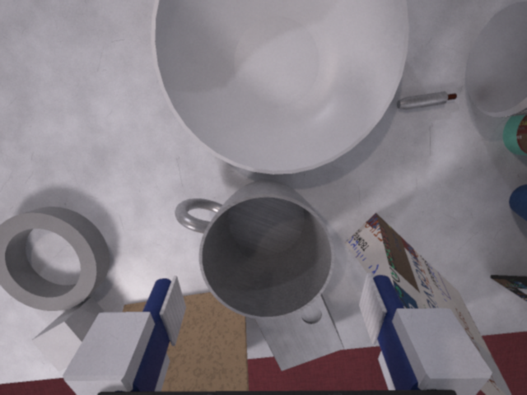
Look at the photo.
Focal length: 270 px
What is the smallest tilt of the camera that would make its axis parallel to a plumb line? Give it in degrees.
13°
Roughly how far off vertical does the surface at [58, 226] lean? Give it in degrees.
90°
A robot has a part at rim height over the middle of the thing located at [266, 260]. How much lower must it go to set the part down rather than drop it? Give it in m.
0.10 meters
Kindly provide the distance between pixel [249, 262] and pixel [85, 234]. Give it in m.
0.17 meters
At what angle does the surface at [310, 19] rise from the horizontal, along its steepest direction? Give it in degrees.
7°
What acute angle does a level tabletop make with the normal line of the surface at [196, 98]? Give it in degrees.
41°
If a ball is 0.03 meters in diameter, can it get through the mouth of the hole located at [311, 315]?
No
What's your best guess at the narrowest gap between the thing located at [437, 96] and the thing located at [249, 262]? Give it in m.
0.12 meters
